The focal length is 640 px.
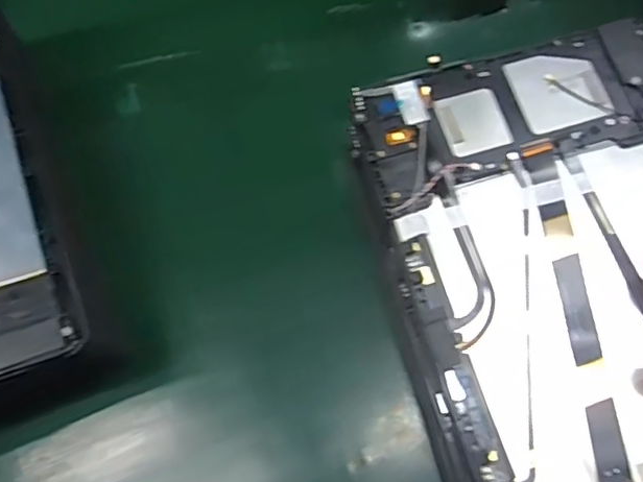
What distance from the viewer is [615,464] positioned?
21.1cm

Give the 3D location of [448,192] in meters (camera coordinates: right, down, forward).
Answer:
(0.056, -0.020, 0.267)

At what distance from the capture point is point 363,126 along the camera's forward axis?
0.286m

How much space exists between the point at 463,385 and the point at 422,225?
0.225 ft

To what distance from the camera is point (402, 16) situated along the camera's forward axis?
442mm

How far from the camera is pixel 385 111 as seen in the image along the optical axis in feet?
0.945

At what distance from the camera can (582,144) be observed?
0.267 m

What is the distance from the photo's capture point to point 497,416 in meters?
0.227

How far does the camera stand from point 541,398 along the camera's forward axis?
8.95 inches

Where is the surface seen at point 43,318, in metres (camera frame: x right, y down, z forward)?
(-0.123, 0.038, 0.340)

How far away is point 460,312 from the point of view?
9.69 inches

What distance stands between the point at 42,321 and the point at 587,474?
25.9cm

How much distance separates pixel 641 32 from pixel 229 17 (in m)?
1.246

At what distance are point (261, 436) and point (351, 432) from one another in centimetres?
5.0

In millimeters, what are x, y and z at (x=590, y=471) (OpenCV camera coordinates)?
(99, 85, 212)

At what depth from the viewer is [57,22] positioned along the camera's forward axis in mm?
1372
